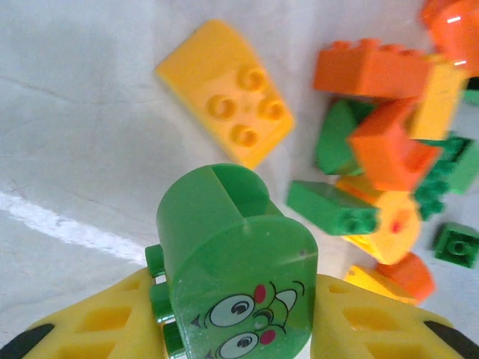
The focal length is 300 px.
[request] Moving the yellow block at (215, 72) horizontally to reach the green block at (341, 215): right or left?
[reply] right
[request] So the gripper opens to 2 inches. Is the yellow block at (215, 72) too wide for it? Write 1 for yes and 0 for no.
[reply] 0
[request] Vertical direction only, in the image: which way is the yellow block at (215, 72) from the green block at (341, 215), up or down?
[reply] up
